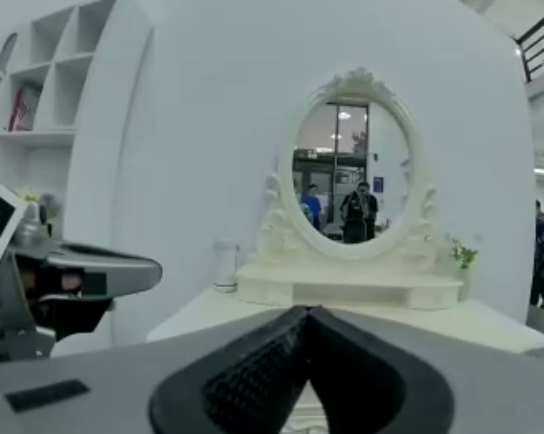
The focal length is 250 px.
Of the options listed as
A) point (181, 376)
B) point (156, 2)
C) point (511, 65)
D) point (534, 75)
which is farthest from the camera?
point (534, 75)

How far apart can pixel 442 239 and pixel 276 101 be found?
83.7cm

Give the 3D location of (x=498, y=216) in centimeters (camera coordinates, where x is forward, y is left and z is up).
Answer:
(80.0, -94.0, -2.4)

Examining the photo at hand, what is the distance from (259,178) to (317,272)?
406mm

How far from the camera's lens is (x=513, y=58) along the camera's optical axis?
2.530 feet

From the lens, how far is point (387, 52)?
85.1 cm

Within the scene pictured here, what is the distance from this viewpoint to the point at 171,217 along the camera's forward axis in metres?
1.00

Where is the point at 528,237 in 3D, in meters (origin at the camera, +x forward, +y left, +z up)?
(0.784, -1.132, -0.134)

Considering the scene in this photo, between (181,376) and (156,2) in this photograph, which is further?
(156,2)

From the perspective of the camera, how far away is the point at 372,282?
0.75 metres

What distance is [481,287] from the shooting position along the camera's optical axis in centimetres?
81.4

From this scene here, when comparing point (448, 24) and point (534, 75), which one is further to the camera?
point (534, 75)

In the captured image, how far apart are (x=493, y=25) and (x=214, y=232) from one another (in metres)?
1.77

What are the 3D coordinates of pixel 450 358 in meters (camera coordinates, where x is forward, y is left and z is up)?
(0.059, -0.051, -0.045)

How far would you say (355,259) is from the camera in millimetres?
852

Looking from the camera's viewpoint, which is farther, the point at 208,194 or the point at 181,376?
the point at 208,194

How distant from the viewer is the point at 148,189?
101.8 cm

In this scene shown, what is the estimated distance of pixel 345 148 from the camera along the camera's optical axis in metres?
0.90

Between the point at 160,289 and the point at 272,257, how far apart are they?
19.89 inches

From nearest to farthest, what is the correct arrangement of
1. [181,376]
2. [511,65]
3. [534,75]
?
[181,376] < [511,65] < [534,75]

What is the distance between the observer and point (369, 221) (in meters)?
0.89

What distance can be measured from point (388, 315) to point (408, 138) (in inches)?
25.30

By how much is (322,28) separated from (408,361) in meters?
1.21
